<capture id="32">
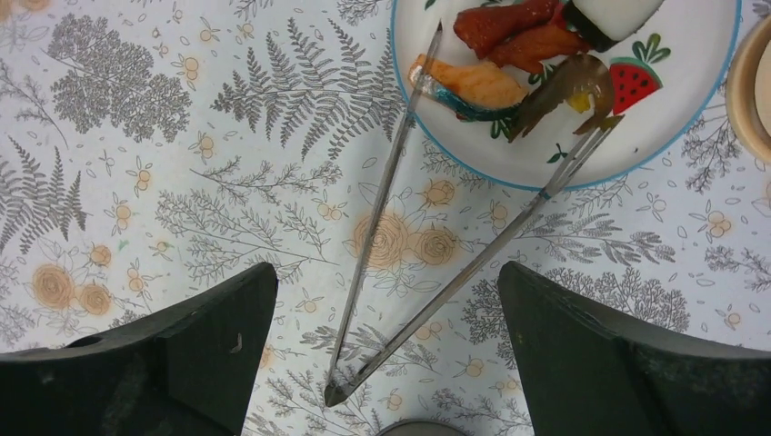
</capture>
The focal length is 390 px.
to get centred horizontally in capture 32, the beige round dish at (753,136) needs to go left.
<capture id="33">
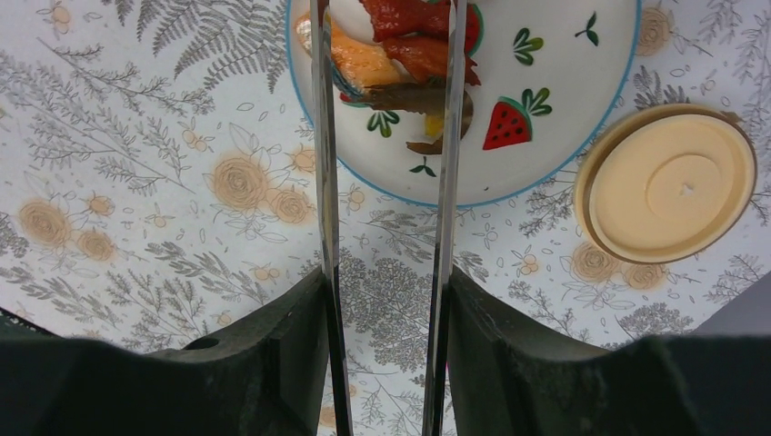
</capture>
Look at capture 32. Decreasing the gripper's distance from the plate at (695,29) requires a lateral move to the right.
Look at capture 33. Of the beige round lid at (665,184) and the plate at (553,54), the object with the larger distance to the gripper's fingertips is the beige round lid.
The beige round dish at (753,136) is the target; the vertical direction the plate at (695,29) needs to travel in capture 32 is down.
